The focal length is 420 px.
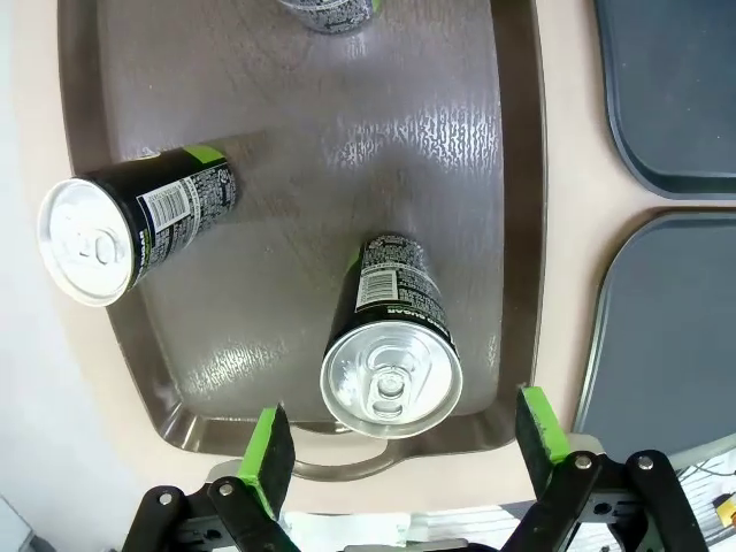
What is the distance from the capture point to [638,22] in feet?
0.60

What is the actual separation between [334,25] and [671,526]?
23.0 centimetres

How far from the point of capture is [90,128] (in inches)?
8.59

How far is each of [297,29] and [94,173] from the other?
0.452 ft

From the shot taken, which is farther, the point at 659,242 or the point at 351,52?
the point at 659,242

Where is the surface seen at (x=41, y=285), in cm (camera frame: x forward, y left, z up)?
(28.0, 27.8, -0.4)

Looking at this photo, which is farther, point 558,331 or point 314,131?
point 558,331

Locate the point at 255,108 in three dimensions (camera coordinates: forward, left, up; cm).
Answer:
(22.0, 6.4, 9.9)

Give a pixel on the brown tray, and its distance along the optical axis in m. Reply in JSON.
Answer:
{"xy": [344, 138], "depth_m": 0.225}

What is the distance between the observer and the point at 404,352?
5.56 inches

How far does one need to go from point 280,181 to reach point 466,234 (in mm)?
115

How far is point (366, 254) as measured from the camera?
0.22 meters

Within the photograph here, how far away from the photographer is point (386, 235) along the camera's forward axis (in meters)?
0.25

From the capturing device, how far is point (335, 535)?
473 millimetres

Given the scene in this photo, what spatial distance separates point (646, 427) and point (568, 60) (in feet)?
1.02

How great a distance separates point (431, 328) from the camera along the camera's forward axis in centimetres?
14.0

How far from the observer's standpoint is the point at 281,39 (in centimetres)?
20.4

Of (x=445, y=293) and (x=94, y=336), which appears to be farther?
(x=94, y=336)
